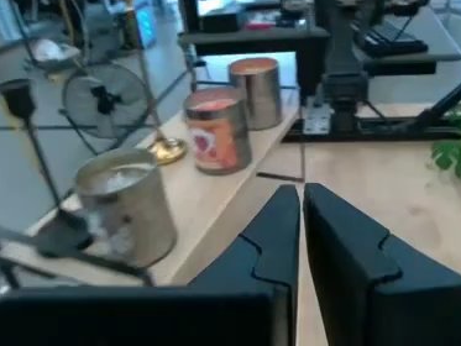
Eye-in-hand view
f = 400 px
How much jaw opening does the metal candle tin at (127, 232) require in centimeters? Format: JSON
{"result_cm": 6.7}
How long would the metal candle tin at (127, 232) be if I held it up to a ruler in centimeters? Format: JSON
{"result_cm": 11.7}
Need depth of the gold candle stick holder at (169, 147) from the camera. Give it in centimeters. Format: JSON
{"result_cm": 55.4}
